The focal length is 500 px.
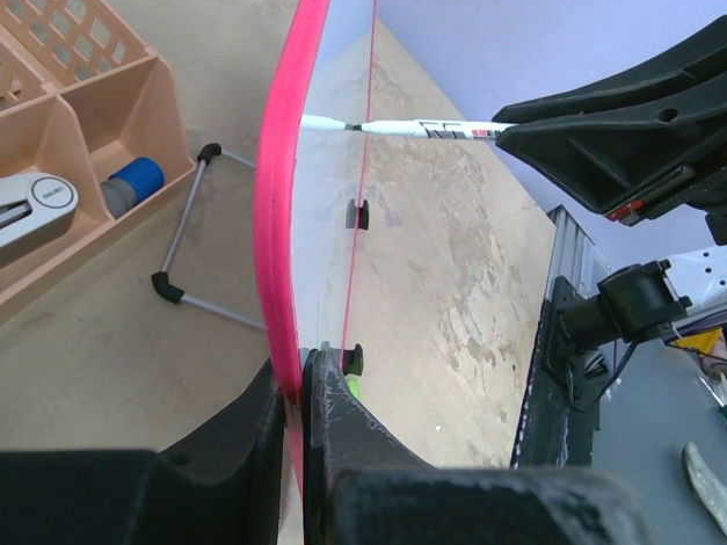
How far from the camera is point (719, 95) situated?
249mm

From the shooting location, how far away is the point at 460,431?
1.576 feet

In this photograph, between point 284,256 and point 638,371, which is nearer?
point 284,256

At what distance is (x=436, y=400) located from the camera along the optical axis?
0.478m

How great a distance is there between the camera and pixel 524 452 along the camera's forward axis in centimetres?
52.2

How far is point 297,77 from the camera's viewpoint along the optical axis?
9.1 centimetres

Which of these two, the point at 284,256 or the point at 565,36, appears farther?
the point at 565,36

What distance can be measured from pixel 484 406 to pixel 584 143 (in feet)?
1.046

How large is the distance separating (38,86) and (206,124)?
0.632ft

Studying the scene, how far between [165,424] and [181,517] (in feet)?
0.953

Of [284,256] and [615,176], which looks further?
[615,176]

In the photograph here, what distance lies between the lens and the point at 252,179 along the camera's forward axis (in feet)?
1.454

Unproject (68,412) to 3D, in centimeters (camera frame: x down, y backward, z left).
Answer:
(7.9, -26.7, 16.6)

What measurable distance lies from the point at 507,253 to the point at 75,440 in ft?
1.922

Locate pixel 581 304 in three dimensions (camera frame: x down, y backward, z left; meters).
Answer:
(0.042, -0.677, -0.288)

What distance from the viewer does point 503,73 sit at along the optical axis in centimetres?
81.4

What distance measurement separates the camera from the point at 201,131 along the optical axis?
0.429 meters

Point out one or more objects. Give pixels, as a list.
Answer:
- marker (413, 128)
- wire stand (193, 229)
